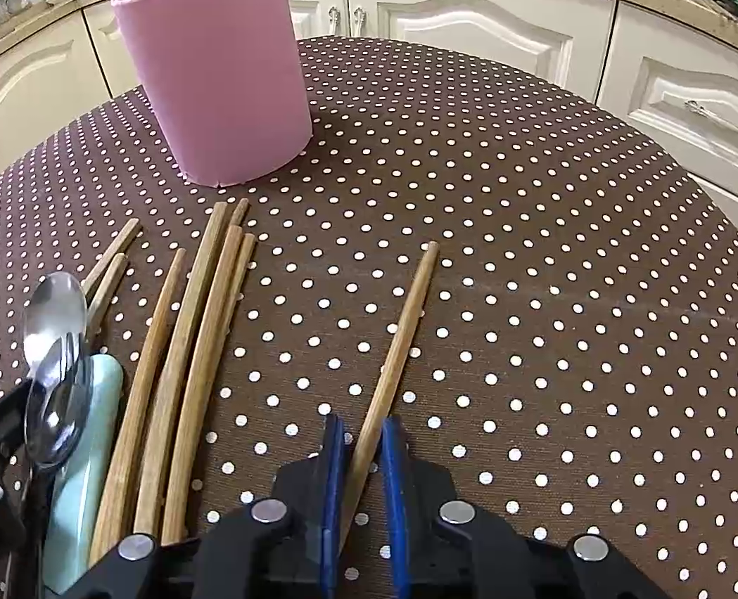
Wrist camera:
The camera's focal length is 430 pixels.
pink cylindrical holder in frame: yep
depth at the single wooden chopstick near (402,337): 14.6 centimeters
the brown dotted tablecloth near (537,308) depth (from camera): 15.3 centimeters
closest to lens, point (255,112) or the pale green handle: the pale green handle
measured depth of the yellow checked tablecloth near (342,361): no yellow checked tablecloth in view
distance camera to point (387,82): 27.8 centimeters
